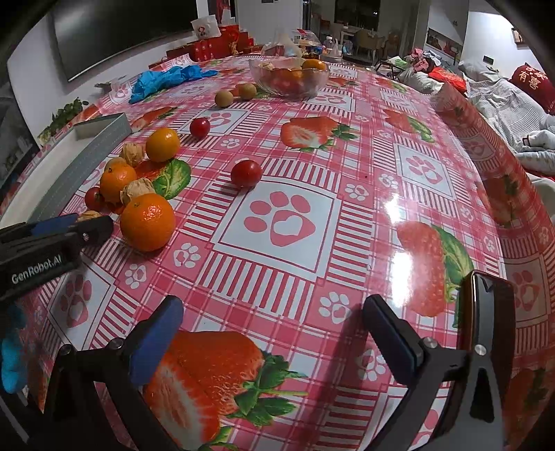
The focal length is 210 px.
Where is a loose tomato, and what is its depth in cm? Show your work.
Location: (246, 172)
Edge pixels: (234, 185), (257, 163)
Size in pixels = √((257 − 234)² + (185 − 163)²) = 32 px
Actual size ≈ 2.4 cm
Distance from the camera = focal length × actual size / size in pixels = 210 × 2.4 / 32 = 15.8 cm
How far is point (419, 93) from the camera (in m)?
0.36
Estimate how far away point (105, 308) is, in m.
0.11
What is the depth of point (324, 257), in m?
0.13
